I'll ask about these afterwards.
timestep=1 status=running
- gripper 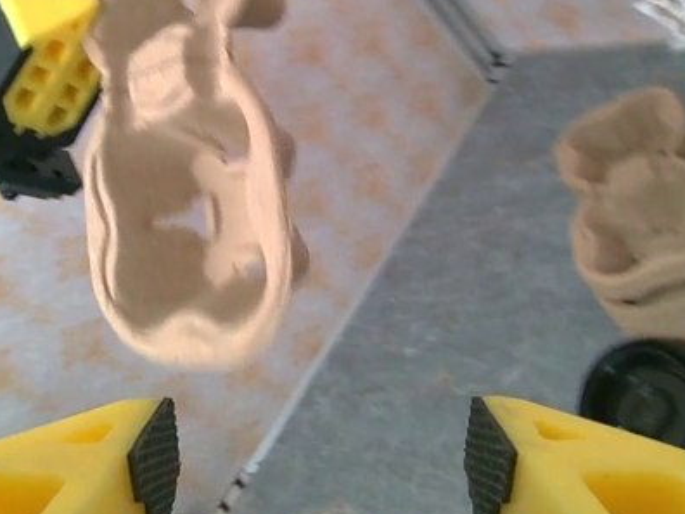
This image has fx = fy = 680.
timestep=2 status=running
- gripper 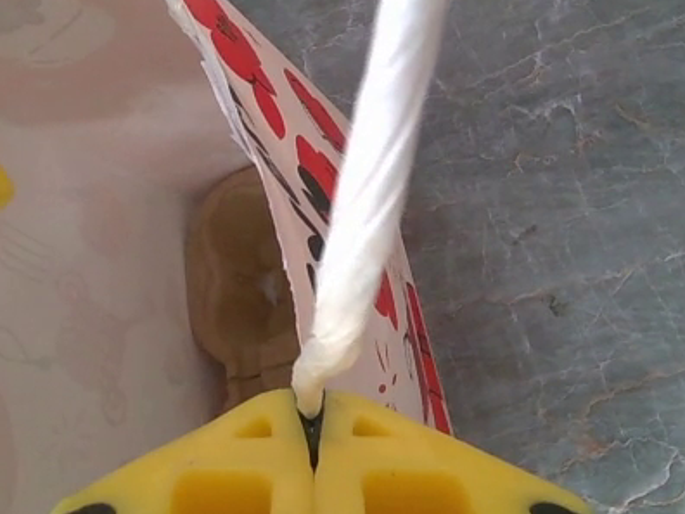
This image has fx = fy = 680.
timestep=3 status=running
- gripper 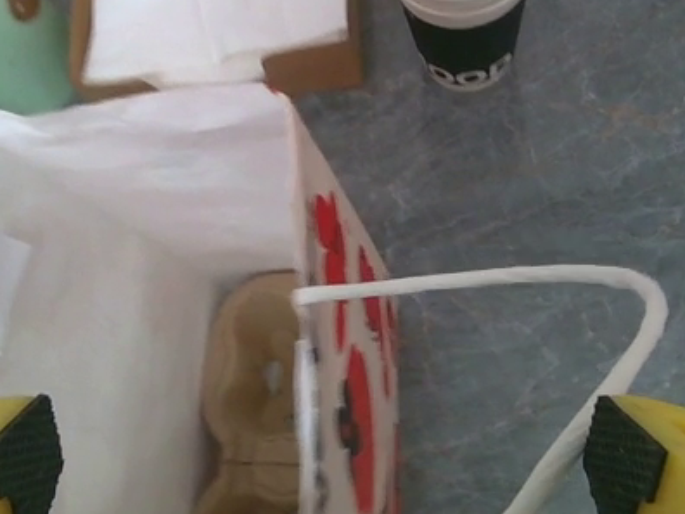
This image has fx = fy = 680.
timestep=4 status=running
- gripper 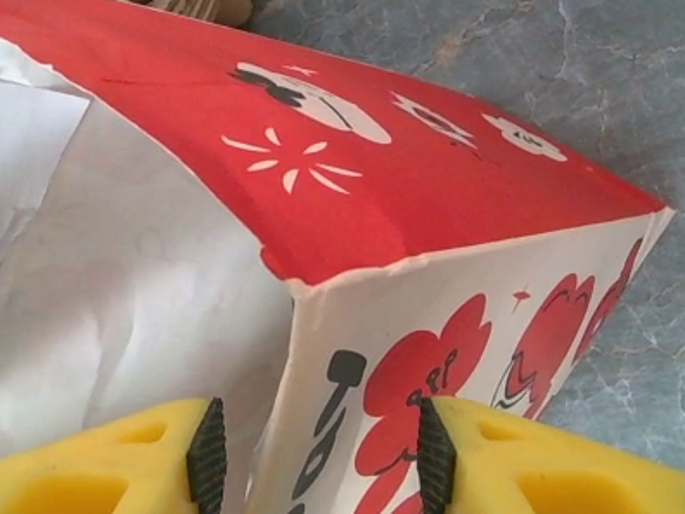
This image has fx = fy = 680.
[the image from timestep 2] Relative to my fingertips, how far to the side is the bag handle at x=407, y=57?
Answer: It comes to 0.4 in to the right.
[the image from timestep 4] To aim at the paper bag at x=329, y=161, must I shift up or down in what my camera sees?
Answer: That's a move up.
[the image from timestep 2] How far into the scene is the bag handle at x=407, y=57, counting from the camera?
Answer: About 3.0 in from the camera.
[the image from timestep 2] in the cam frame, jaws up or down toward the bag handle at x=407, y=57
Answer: I'd say up.
